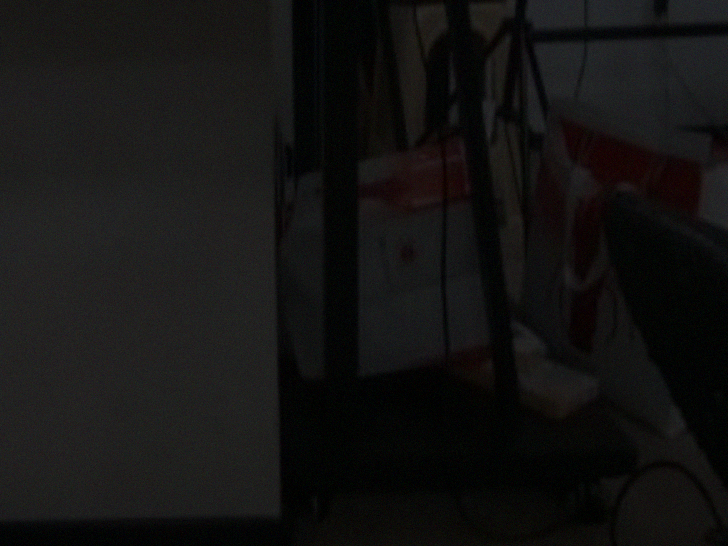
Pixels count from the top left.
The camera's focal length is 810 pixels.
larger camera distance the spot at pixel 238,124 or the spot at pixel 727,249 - The spot at pixel 238,124.
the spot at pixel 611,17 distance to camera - 119in.
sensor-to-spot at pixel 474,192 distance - 40in.
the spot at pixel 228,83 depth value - 32in.
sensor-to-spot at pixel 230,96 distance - 32in.
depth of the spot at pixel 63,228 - 32in.
